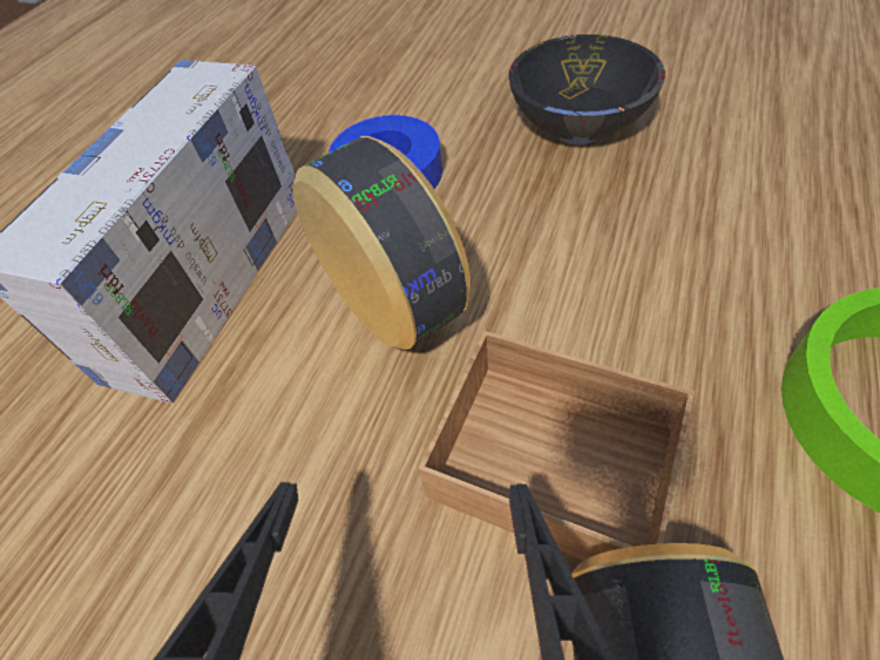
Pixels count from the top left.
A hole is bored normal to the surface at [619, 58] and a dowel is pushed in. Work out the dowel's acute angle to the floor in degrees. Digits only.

23

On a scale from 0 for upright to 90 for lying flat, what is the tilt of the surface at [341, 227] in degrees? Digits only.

2

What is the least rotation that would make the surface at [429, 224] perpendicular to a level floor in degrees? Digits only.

44

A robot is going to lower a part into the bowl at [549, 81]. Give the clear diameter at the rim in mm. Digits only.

80

